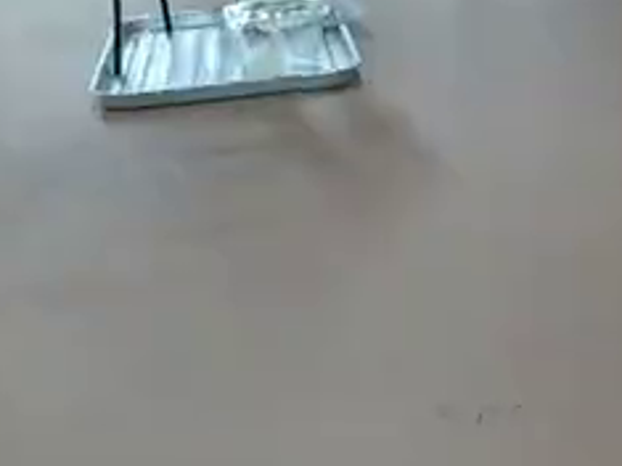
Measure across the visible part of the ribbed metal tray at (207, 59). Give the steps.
Physical size ~ 20.1 cm
Opposite edges: (96, 66), (352, 42)
Apparent size = sqrt((352 - 96)**2 + (66 - 42)**2) = 257 px
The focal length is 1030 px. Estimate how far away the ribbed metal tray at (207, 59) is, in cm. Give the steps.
Distance = focal length * physical size / apparent size = 1030 * 20.1 / 257 = 80.6 cm
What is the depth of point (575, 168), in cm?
58.3
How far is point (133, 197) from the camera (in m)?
0.586
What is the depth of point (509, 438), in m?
0.362
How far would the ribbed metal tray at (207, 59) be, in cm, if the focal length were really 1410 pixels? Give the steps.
Distance = focal length * physical size / apparent size = 1410 * 20.1 / 257 = 110.3 cm
